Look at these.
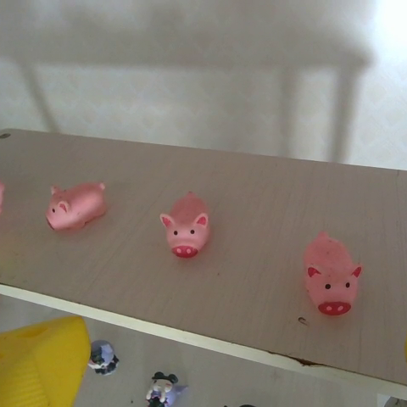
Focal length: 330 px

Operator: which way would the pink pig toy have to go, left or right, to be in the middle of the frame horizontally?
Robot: left
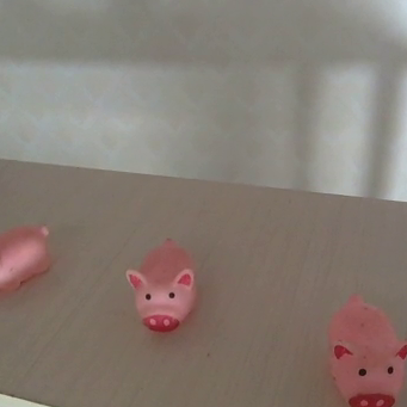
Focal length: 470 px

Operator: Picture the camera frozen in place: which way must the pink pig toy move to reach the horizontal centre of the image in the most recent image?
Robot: left
